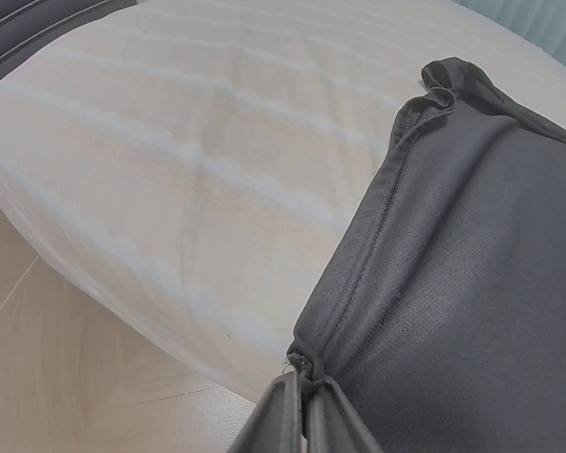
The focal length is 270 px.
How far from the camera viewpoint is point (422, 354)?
0.104 meters

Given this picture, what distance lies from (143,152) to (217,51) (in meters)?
0.160

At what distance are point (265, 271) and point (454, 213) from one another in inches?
4.47

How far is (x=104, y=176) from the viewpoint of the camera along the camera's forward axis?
164 mm

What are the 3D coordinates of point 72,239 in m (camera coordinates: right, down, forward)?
(-0.150, 0.008, 0.164)

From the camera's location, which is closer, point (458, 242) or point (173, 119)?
point (458, 242)

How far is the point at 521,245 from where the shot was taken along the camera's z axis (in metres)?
0.130

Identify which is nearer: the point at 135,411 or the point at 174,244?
the point at 174,244

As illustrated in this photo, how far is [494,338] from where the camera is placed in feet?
0.345

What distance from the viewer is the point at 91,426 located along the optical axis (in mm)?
379

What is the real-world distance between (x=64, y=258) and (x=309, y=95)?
0.841ft

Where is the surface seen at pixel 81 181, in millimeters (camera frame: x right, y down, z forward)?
(-141, -32, 164)

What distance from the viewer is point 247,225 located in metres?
0.147

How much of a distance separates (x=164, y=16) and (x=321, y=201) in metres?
0.398

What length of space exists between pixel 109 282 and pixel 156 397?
407 mm

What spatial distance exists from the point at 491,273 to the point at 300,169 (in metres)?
0.129

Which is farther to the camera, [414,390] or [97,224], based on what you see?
[97,224]

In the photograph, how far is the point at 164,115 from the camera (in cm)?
19.1

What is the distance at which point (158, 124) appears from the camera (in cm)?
18.6

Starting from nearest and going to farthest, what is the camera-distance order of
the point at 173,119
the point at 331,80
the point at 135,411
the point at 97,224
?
the point at 97,224 → the point at 173,119 → the point at 331,80 → the point at 135,411

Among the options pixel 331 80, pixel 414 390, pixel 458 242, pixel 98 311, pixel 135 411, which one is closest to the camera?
pixel 414 390

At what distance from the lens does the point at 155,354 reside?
0.467 metres

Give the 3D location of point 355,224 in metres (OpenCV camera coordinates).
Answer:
(0.036, -0.001, 0.132)
